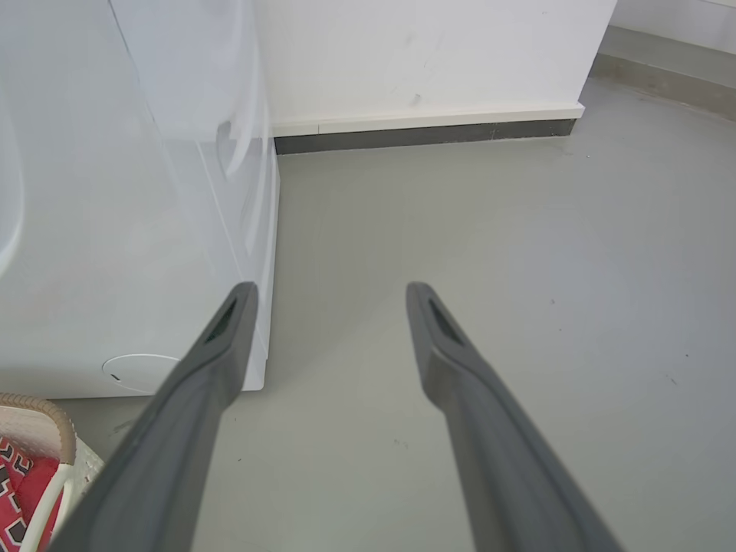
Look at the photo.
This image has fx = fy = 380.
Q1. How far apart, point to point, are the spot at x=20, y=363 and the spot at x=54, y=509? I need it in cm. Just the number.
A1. 16.9

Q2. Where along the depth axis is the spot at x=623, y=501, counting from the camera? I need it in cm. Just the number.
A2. 44.5

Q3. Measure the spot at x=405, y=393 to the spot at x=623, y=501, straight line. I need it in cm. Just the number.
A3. 26.7

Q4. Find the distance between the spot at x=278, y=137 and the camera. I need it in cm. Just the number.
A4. 86.2

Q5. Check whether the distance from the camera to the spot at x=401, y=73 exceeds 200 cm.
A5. nope

